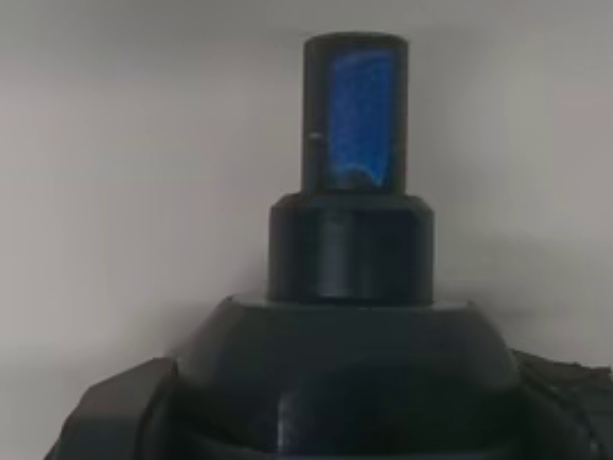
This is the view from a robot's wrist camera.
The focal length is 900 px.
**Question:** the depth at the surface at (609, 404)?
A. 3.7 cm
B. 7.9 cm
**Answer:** B

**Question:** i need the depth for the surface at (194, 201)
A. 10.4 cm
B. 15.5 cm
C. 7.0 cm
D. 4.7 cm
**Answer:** A

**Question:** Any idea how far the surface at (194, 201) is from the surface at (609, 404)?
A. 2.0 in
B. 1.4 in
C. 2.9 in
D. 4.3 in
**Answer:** A

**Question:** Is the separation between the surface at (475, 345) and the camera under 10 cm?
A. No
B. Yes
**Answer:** B

